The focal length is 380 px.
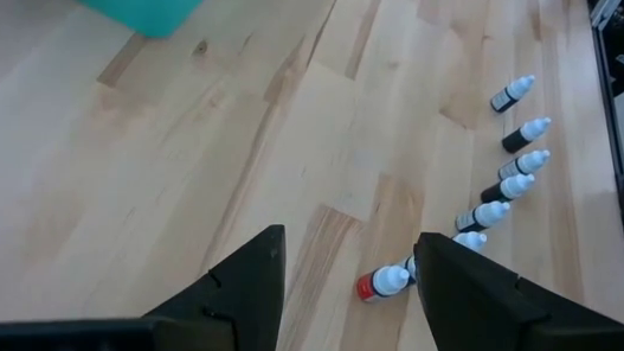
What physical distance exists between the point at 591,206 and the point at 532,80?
0.145m

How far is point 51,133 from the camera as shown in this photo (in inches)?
9.50

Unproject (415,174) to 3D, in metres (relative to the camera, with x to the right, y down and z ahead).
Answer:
(0.088, -0.001, 0.324)

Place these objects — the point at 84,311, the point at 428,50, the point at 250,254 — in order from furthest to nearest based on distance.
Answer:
the point at 428,50 → the point at 84,311 → the point at 250,254

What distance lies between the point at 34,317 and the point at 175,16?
217 millimetres

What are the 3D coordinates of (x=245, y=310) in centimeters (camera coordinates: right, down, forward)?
(-1.1, 2.3, 6.5)

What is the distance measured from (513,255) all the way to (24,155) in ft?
1.197

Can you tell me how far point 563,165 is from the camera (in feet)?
1.300

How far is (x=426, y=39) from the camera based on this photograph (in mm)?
409

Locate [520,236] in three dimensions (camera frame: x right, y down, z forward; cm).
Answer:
(18.5, 5.4, 33.4)

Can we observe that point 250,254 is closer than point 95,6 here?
Yes

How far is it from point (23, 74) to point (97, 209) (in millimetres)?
107

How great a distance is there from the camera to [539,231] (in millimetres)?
344

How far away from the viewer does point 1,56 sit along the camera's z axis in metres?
0.252

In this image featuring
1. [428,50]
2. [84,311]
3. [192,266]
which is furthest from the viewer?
[428,50]

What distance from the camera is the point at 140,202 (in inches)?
9.50

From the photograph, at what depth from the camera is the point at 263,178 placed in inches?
10.86

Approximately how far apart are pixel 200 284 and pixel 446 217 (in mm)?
279

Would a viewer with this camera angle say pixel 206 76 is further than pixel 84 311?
Yes

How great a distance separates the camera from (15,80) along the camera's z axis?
0.248 meters

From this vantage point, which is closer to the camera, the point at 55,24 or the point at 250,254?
the point at 250,254

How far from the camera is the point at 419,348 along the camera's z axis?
0.852 feet

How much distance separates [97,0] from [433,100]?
0.295m
